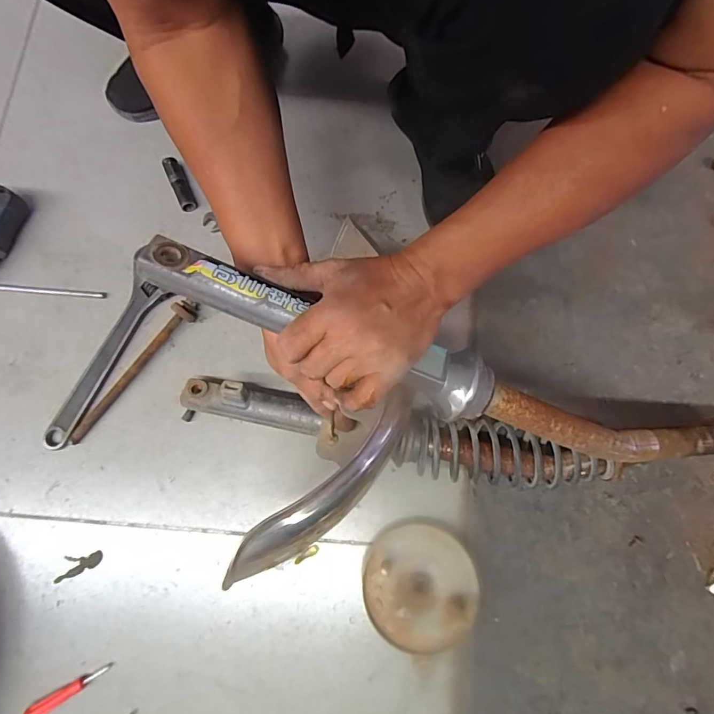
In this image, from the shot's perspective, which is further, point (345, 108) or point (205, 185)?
point (345, 108)

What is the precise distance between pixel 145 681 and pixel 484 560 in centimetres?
41.7

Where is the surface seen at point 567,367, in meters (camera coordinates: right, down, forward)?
(0.276, 0.013, 0.548)

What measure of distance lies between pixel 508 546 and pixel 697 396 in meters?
0.317

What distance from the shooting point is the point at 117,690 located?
19.30 inches

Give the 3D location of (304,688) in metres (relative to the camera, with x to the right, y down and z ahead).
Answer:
(-0.060, 0.380, 0.493)

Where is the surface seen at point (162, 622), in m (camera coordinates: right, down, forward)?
(-0.227, 0.310, 0.502)

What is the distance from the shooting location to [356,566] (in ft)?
1.688

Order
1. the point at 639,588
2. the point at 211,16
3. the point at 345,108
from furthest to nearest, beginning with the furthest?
the point at 345,108 > the point at 639,588 > the point at 211,16

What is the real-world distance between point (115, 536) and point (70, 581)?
0.069 meters

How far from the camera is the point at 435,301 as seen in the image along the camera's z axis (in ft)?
1.067

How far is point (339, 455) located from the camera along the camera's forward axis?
455 millimetres

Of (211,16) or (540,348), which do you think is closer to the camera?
(211,16)

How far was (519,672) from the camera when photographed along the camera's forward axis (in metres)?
0.489

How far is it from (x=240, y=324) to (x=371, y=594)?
36.5 centimetres

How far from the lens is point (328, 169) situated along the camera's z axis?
2.002ft

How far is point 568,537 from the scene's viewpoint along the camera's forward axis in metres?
0.512

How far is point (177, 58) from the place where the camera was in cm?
31.9

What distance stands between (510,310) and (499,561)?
31.5cm

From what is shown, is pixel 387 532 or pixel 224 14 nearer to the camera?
pixel 224 14

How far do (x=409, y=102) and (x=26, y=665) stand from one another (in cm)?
78.7

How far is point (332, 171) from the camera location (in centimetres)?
61.1

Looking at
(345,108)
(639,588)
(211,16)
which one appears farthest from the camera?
(345,108)
